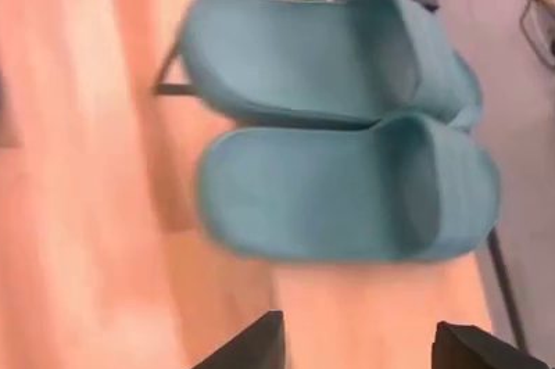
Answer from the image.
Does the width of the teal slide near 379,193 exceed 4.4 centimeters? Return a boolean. true
